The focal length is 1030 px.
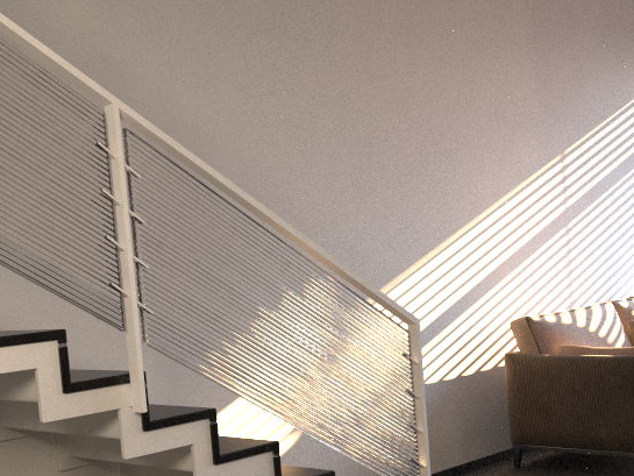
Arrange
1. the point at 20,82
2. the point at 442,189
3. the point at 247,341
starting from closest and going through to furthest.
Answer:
1. the point at 20,82
2. the point at 247,341
3. the point at 442,189

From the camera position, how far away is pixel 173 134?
471cm

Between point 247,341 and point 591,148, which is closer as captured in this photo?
point 247,341

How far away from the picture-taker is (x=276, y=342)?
3757 millimetres

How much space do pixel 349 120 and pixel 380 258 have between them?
767 mm

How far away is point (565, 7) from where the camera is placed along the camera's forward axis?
7.34 meters

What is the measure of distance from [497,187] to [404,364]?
8.42ft

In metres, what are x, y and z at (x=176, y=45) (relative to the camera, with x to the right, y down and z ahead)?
(-0.64, -0.87, 4.77)

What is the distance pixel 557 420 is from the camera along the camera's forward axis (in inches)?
233

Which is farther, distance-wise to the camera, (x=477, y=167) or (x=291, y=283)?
(x=477, y=167)

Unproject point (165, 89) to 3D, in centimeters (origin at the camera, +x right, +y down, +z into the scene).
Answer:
(-68, -67, 470)

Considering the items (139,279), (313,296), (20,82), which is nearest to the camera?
(20,82)

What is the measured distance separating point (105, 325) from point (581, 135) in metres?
4.23

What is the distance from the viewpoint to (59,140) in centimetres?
315

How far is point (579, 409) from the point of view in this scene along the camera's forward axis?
582 centimetres

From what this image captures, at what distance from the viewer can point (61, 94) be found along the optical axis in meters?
3.17

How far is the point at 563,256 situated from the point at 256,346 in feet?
12.9

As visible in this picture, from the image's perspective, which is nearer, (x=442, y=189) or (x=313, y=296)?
(x=313, y=296)

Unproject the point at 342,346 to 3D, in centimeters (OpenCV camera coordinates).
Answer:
(10, 42, 402)

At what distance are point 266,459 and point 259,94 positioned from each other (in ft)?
6.74

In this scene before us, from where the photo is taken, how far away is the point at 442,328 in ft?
20.0

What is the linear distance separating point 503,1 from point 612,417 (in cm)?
272

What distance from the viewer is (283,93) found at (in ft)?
17.3
